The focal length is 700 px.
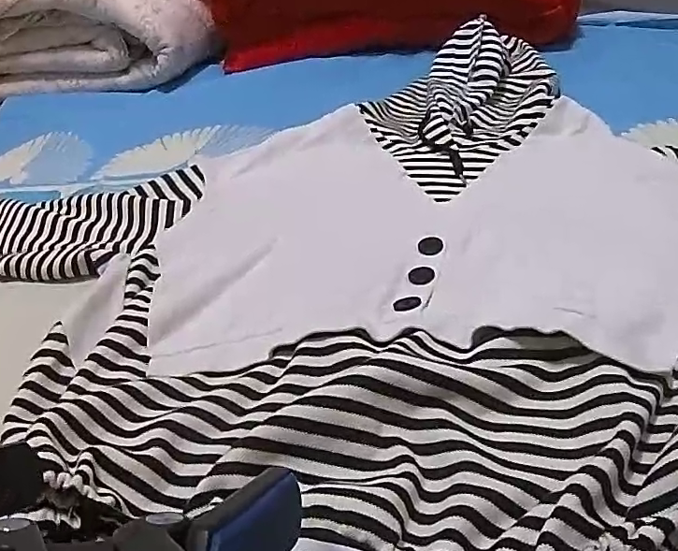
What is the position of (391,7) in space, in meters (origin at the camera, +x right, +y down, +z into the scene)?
(0.068, -0.422, 1.049)

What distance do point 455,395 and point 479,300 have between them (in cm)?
10.4

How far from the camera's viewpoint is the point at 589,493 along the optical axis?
1.032 ft

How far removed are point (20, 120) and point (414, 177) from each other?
820 mm

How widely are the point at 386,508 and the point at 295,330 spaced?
18.8 cm

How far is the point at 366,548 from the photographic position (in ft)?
1.038

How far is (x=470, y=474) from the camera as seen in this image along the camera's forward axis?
1.162ft

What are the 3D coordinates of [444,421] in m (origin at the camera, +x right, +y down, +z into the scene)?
(0.060, 0.084, 0.394)

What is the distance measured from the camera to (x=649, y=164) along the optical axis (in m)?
0.595

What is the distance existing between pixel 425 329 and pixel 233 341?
143mm

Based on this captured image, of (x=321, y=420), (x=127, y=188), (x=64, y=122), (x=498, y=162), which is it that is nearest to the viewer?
(x=321, y=420)

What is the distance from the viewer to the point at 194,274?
1.932ft

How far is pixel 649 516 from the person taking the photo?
0.296 metres

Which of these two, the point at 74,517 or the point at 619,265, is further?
the point at 619,265

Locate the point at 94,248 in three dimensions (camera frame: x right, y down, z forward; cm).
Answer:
(-23.8, -2.8, 64.8)

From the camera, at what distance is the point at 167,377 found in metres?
0.471

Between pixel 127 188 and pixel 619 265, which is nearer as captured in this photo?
pixel 619 265

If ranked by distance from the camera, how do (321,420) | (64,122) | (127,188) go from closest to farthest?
(321,420), (127,188), (64,122)

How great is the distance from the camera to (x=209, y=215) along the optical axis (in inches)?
26.53

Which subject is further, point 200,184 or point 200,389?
point 200,184

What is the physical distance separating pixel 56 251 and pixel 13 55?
31.66 inches

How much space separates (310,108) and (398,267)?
44.5cm

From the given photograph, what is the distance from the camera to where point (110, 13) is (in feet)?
3.638
